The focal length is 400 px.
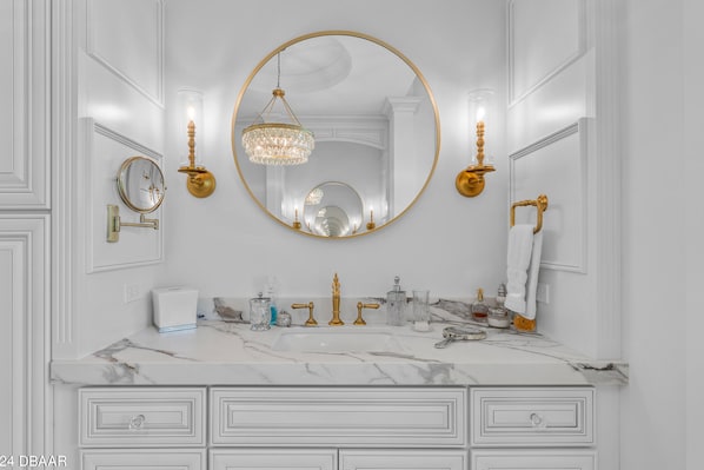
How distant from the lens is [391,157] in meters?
1.90

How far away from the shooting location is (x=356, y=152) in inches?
74.2

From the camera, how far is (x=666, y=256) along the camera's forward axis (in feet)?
3.66

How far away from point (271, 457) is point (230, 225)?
3.47 feet

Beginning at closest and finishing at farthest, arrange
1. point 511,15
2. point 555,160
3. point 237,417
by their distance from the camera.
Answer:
point 237,417, point 555,160, point 511,15

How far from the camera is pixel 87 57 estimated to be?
4.38 feet

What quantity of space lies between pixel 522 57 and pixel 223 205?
1553 mm

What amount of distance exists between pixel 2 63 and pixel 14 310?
2.65 ft

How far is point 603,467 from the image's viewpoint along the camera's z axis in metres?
1.29

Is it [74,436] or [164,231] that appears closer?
[74,436]

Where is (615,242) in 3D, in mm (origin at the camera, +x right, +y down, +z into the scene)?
(849, 23, 1287)

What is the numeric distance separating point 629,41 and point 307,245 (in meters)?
1.45

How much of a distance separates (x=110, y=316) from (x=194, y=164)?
2.48 ft

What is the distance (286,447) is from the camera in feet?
4.20

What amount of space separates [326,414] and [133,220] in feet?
3.57

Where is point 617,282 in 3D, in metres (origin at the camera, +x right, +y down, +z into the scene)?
(0.85, 0.15, 1.28)

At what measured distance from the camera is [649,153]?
1180 mm

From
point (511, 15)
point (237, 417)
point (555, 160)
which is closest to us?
point (237, 417)

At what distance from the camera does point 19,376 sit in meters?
1.27

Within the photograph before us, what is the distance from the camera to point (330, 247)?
1.94 meters

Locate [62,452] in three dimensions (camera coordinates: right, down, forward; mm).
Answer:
(-942, 709, 1280)

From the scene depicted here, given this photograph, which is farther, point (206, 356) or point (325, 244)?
point (325, 244)

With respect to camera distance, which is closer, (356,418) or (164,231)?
(356,418)
